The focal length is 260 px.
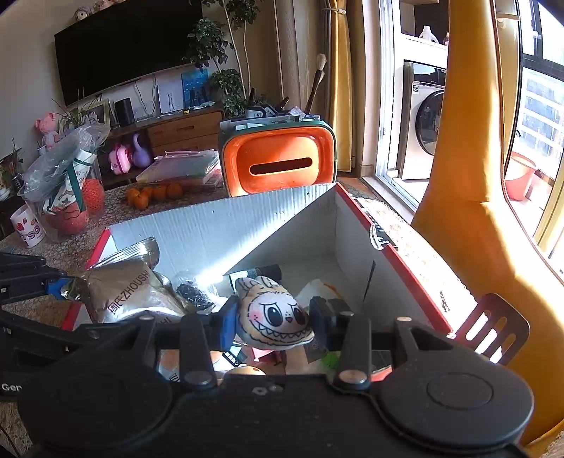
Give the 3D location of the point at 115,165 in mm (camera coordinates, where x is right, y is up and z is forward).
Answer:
(-1139, 531, 1562)

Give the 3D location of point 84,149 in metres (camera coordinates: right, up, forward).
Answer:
(-0.409, 0.195, 0.426)

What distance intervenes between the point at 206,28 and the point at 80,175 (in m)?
1.413

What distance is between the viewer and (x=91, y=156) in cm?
43.9

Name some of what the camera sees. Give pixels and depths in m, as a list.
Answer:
- red box [275, 218]: 0.303 m

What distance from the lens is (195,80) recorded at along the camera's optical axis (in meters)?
1.605

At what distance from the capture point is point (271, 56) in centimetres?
147.3

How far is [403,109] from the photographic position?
4.417ft

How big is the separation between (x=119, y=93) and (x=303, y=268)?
2074mm

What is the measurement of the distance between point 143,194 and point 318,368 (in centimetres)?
49.4

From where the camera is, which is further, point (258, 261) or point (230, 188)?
point (230, 188)

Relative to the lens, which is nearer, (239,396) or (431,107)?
(239,396)

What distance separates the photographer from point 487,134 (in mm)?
345

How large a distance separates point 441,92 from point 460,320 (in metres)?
1.699

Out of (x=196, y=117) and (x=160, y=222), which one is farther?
(x=196, y=117)

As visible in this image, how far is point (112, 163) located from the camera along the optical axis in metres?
1.548

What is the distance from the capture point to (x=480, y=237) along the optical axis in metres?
0.392

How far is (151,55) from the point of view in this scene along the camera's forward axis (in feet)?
4.435
